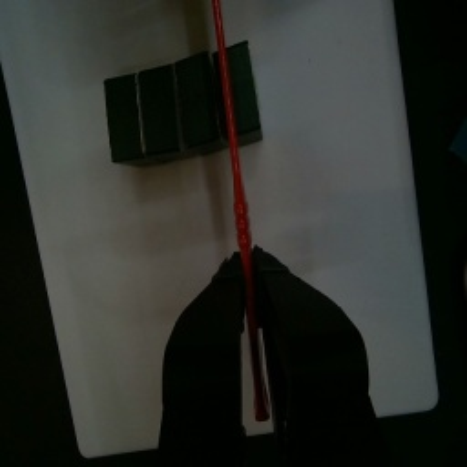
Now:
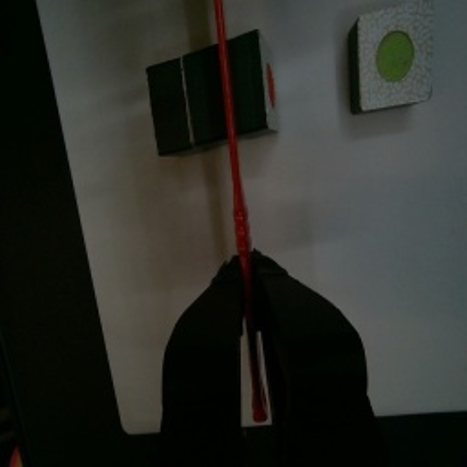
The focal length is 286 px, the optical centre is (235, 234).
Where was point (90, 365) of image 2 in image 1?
[46, 385]
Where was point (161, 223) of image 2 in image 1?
[116, 232]
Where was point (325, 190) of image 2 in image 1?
[275, 192]
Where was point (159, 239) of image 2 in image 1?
[115, 249]
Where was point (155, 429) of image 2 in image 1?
[114, 450]
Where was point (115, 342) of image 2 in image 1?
[72, 358]
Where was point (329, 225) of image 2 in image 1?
[281, 226]
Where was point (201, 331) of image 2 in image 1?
on the gripper
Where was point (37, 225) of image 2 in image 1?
out of view
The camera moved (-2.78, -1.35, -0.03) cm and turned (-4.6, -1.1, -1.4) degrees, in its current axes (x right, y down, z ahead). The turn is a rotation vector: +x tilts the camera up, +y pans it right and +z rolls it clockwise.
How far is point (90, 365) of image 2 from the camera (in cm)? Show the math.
Match in image 1: (46, 385)
Lens distortion: small, but non-square pixels can throw off triangulation
Depth ≈ 23.2 cm
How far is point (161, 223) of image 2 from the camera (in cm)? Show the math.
Match in image 1: (116, 232)
Lens distortion: small
With the camera's turn undone = (116, 232) rotated by (4.6, 1.1, 1.4) degrees = (122, 206)
Shift in x = 122 - 161 = -39 px
Pixels from centre = 122 - 235 = -113 px
Depth = (focal length · move right - pixels from centre · move ahead) / shift = (286 · (-2.78) - (-113) · (-0.03)) / (-39) = (-795.08 - 3.39) / (-39) = -798.47 / (-39) = 20.5 cm
